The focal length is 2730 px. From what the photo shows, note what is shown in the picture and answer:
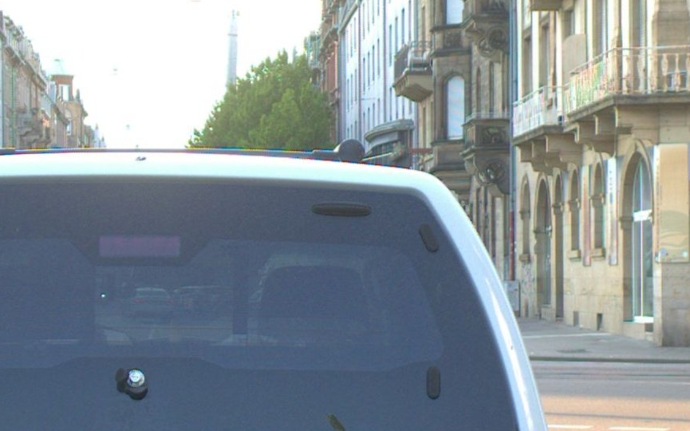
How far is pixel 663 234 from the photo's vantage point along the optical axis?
56101 millimetres

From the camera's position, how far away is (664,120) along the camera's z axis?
51587 millimetres

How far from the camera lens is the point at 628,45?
198ft

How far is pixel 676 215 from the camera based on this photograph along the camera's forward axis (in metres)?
52.2

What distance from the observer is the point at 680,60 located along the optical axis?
51.3 m

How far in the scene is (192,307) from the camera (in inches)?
248

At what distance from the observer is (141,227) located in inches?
214

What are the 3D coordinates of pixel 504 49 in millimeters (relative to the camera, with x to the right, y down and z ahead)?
(4517, -4670, 77904)

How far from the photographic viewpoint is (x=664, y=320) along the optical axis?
53.8 m

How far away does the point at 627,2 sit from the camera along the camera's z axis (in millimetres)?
60252

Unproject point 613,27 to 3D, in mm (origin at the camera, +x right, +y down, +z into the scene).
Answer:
(6004, -4168, 61373)

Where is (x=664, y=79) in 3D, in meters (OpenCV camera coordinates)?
(6.40, -2.71, 55.11)
